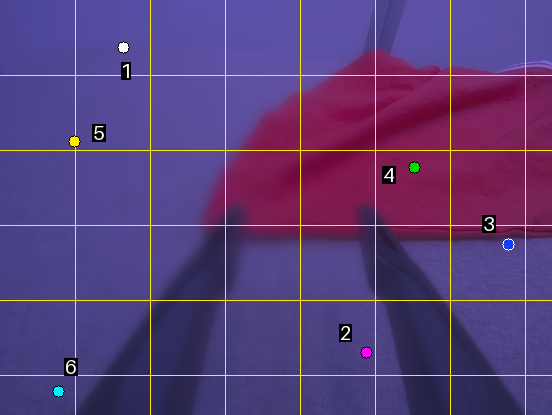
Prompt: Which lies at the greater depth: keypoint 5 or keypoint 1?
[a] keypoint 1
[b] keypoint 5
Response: [a]

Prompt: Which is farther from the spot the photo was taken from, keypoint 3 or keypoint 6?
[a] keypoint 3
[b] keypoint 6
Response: [a]

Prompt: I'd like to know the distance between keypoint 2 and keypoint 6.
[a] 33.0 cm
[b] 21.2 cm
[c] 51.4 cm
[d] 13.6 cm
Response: [d]

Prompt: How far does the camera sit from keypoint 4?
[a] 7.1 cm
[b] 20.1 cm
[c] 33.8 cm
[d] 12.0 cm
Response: [b]

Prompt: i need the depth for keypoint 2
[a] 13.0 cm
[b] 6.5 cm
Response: [a]

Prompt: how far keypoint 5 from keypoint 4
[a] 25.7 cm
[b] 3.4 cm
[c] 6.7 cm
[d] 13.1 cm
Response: [a]

